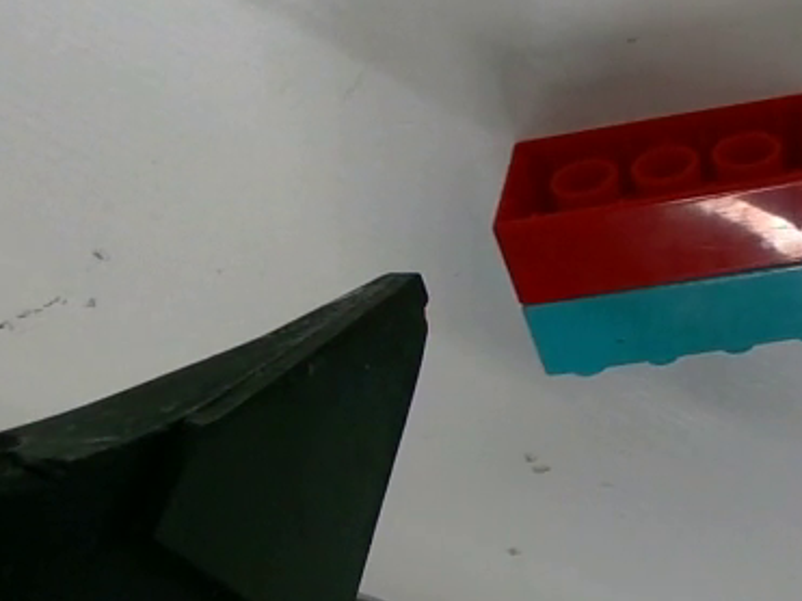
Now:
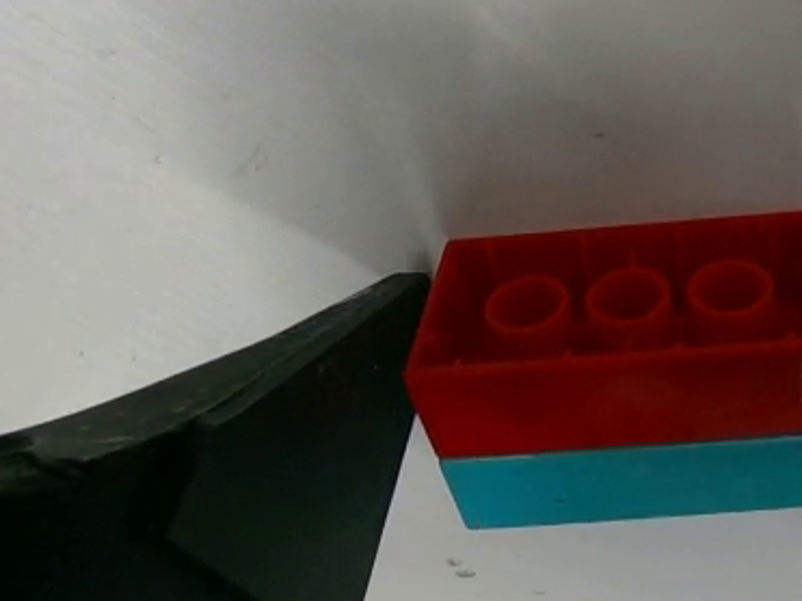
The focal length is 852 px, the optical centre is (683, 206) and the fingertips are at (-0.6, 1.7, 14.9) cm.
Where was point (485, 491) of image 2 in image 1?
[560, 336]
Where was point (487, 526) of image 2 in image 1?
[563, 372]
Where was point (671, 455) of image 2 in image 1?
[706, 284]
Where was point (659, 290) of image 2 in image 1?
[689, 158]
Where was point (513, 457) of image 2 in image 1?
[582, 299]
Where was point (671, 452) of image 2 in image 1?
[706, 282]
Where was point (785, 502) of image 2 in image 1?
out of view
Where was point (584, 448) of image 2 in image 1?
[636, 283]
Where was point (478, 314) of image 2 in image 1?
[545, 188]
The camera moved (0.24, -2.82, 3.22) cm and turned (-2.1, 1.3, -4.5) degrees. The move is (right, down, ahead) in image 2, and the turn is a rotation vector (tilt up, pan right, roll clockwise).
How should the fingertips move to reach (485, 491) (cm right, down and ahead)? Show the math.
Same point in image 1: (560, 336)
Lens distortion: small
With the camera's turn undone = (560, 336) rotated by (2.1, -1.3, 4.5) degrees = (532, 294)
Disparity in y = 294 - 491 = -197 px
Pixels from centre = 294 - 206 = 88 px
Depth = (focal length * move down - pixels from centre * move ahead) / disparity = (852 * (-2.82) - 88 * 3.22) / (-197) = (-2402.64 - 283.36) / (-197) = -2686 / (-197) = 13.6 cm
Right of the camera = (x - centre x) * depth / focal length = (485 - 683) * 13.6 / 852 = -3.2 cm
Down from the camera = (y - centre y) * depth / focal length = (491 - 206) * 13.6 / 852 = 4.5 cm
Offset = (right, down, depth) - fingertips = (-3.2, 4.5, 13.6) - (-0.6, 1.7, 14.9) = (-2.6, 2.8, -1.3) cm
If I closed now, would that point be between the fingertips? maybe
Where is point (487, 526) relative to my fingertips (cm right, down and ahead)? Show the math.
Same point in image 1: (563, 372)
Lens distortion: small
With the camera's turn undone = (563, 372) rotated by (2.1, -1.3, 4.5) degrees = (533, 330)
Disparity in y = 330 - 526 = -196 px
Pixels from centre = 330 - 206 = 124 px
Depth = (focal length * move down - pixels from centre * move ahead) / disparity = (852 * (-2.82) - 124 * 3.22) / (-196) = (-2402.64 - 399.28) / (-196) = -2801.92 / (-196) = 14.3 cm
Right of the camera = (x - centre x) * depth / focal length = (487 - 683) * 14.3 / 852 = -3.3 cm
Down from the camera = (y - centre y) * depth / focal length = (526 - 206) * 14.3 / 852 = 5.4 cm
Offset = (right, down, depth) - fingertips = (-3.3, 5.4, 14.3) - (-0.6, 1.7, 14.9) = (-2.7, 3.7, -0.6) cm
If I closed now, would that point be between the fingertips? no
